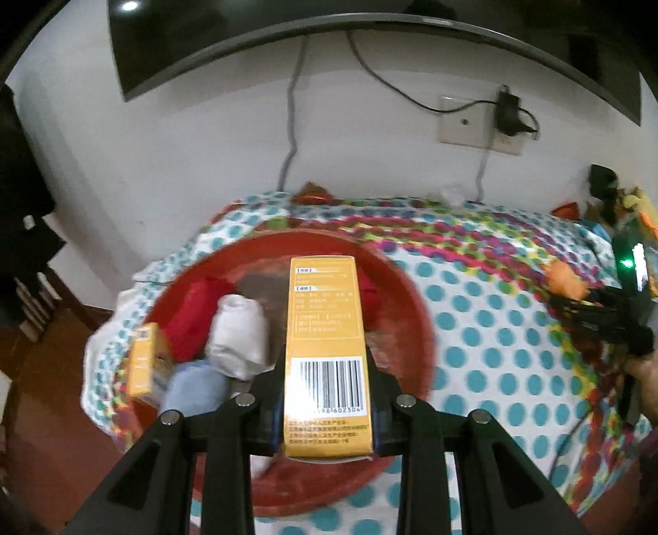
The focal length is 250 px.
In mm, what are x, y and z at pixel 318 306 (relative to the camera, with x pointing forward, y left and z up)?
(100, 3, -9)

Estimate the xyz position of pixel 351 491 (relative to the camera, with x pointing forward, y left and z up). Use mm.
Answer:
(126, -17, -139)

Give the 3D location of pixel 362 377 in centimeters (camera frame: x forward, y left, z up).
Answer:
(8.3, -1.3, -3.3)

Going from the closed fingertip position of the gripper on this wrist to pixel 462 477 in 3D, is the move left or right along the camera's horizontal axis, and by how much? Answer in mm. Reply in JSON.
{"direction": "right", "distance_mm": 41}

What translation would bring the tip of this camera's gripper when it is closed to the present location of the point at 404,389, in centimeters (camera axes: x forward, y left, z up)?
(7.6, -7.2, -6.1)

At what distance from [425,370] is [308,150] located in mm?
395

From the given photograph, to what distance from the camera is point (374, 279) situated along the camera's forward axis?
11.64 inches

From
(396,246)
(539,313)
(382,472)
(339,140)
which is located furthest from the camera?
(339,140)

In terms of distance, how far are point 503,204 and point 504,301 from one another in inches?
10.71

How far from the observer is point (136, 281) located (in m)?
0.609

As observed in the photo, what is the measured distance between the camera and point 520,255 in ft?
1.020

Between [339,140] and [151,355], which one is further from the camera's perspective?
[339,140]

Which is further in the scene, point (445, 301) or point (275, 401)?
point (445, 301)

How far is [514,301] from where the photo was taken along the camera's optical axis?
10.16 inches

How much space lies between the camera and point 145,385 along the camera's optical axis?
17.7 centimetres

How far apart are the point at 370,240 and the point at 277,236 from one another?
0.135 metres

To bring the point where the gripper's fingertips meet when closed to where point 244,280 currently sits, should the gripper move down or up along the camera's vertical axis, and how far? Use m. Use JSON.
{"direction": "up", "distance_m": 0.039}

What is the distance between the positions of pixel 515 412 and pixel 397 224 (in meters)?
0.320

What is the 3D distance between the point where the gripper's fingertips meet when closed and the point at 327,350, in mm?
42

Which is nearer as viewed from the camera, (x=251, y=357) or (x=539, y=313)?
(x=251, y=357)

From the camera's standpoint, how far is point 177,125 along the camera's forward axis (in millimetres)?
369

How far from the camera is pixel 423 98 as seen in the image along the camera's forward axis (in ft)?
0.987

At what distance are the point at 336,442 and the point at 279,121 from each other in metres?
0.453

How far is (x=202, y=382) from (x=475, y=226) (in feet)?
1.474

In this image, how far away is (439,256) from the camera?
32.8 centimetres

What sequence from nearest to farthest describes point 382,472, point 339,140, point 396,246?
point 382,472, point 396,246, point 339,140

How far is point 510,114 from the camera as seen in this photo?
0.243 metres
